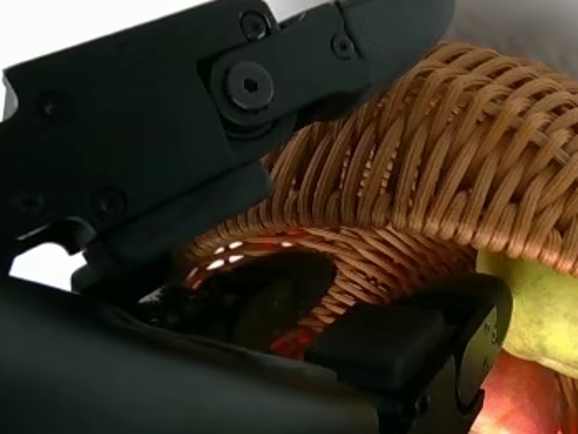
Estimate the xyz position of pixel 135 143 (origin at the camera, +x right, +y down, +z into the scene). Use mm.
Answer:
(-19, -9, 85)

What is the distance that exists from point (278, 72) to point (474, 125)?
6.9 centimetres

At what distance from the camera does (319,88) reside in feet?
0.321

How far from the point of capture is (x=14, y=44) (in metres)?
0.275

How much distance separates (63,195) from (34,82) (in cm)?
1.5

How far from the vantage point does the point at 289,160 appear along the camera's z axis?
0.527 feet

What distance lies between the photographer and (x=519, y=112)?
14.7 centimetres

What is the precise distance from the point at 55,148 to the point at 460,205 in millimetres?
92

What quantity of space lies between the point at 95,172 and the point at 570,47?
15.6 cm

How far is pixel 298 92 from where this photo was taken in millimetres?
96

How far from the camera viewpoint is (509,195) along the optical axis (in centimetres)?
14.3

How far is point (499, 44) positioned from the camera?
0.196 meters

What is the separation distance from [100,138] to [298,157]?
0.080 meters

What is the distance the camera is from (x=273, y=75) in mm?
95

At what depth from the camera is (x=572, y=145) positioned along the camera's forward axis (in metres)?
0.145

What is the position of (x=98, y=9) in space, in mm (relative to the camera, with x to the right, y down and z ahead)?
(-67, -74, 245)

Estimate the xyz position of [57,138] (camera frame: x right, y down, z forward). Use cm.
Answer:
(-2.7, -0.9, 8.3)
